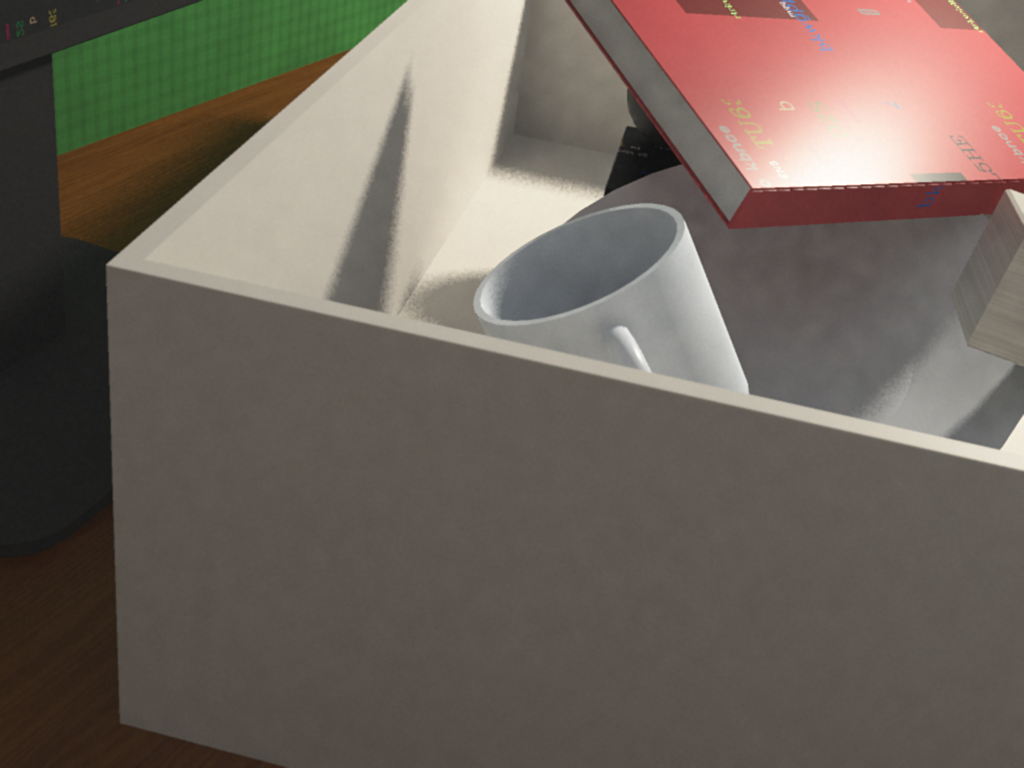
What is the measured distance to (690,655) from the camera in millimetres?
373

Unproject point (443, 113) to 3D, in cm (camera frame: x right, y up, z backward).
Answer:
(-3.6, 14.1, -69.0)

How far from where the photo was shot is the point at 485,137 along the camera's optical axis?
0.829 m

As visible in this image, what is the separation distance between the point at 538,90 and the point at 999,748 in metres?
0.642

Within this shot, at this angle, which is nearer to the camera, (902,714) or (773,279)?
(902,714)

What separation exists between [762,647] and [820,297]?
306 millimetres

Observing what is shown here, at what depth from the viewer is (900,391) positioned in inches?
23.24

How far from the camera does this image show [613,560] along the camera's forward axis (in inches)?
14.26

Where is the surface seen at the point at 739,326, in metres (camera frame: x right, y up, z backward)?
(0.110, 0.028, -0.638)

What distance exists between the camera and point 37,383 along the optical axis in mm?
582

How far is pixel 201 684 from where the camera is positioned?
1.379 ft

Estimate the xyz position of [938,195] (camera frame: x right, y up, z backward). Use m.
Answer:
(0.191, 0.084, -0.591)

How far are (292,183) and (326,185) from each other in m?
0.043

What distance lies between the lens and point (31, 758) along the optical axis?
42.0 centimetres

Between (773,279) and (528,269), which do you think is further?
(773,279)

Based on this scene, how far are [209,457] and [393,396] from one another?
0.062 m

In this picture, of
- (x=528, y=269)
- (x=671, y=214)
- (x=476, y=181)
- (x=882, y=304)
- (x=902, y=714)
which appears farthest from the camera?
(x=476, y=181)

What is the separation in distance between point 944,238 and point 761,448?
0.336m

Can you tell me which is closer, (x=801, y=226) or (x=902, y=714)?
(x=902, y=714)

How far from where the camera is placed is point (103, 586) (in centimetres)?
49.2

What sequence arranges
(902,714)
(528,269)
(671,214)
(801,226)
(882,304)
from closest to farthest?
(902,714) < (671,214) < (528,269) < (882,304) < (801,226)

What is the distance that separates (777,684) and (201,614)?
174 millimetres

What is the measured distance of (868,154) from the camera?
577 mm
